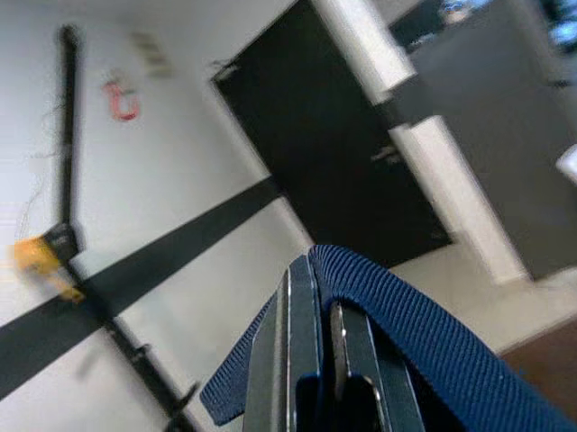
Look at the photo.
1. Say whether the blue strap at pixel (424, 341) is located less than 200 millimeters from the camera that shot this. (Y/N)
Y.
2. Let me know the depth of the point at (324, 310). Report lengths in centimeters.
7.9 centimeters.
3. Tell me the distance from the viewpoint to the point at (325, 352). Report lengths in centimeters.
6.9 centimeters.
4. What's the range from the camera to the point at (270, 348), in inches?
2.8 inches.
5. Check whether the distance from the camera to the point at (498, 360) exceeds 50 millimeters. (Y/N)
Y.
